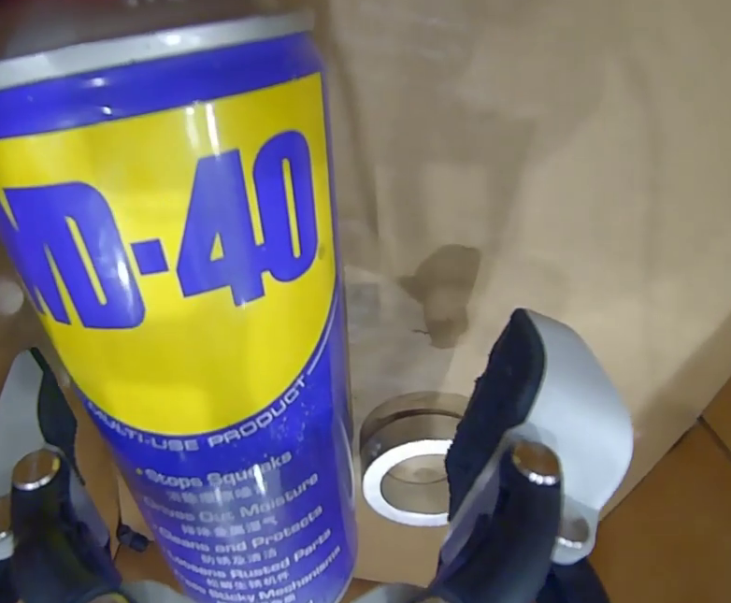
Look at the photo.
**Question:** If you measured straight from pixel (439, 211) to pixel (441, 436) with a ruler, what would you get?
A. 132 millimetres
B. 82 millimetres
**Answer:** B

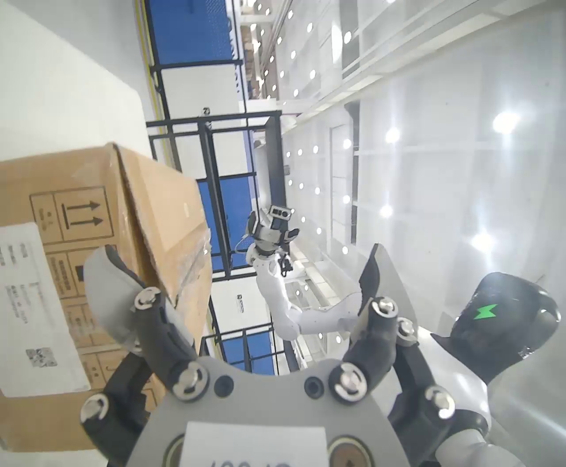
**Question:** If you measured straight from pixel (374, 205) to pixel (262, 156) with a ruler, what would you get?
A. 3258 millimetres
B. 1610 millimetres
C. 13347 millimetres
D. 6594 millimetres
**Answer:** A

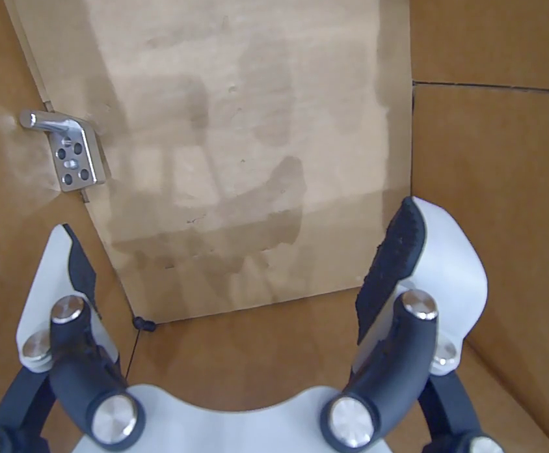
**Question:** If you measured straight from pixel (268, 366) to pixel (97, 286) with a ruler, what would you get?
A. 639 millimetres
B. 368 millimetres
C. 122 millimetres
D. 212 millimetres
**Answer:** C

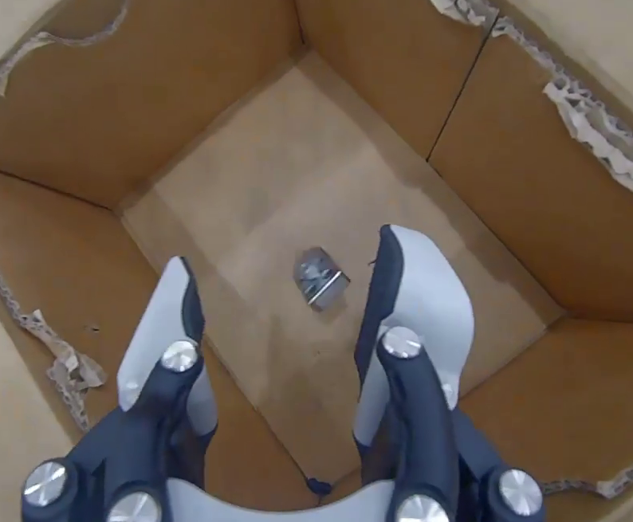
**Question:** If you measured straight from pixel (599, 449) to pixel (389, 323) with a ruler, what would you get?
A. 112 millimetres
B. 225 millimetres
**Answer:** A

